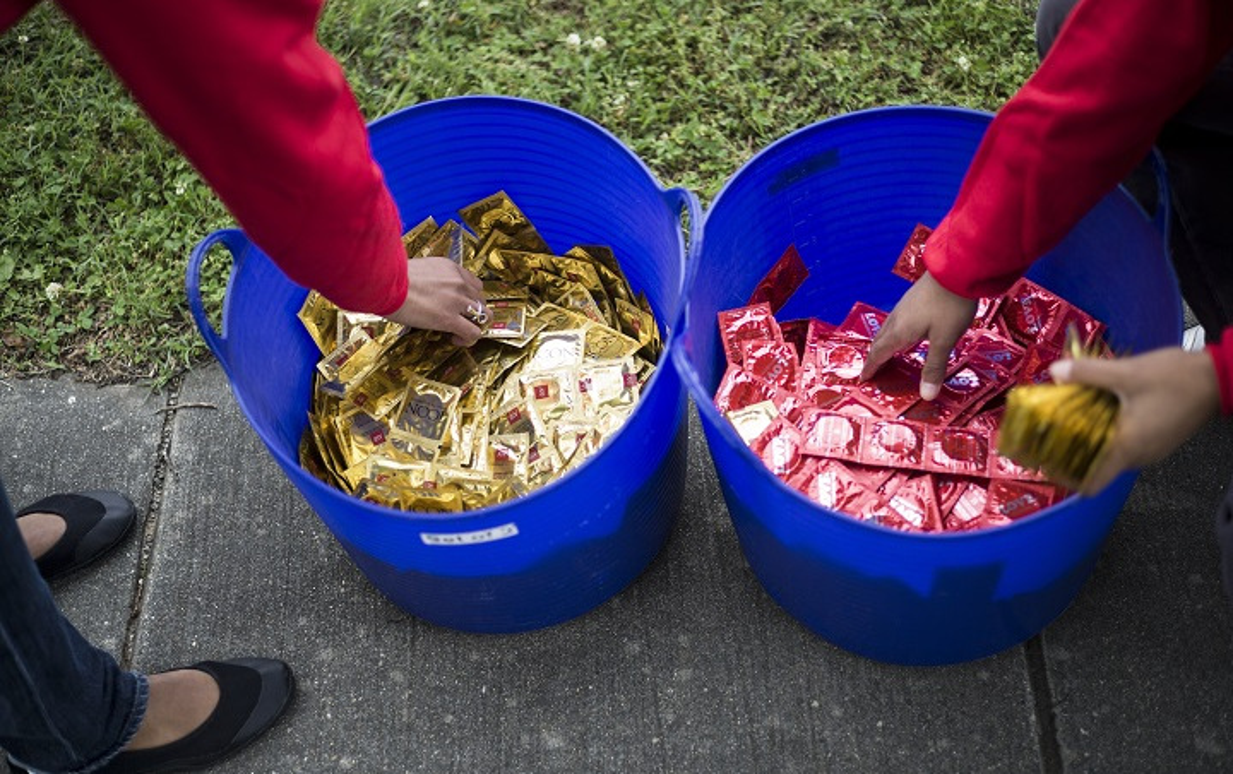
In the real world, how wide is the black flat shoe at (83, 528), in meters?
0.07 m
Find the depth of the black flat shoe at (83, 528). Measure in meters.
1.75 m
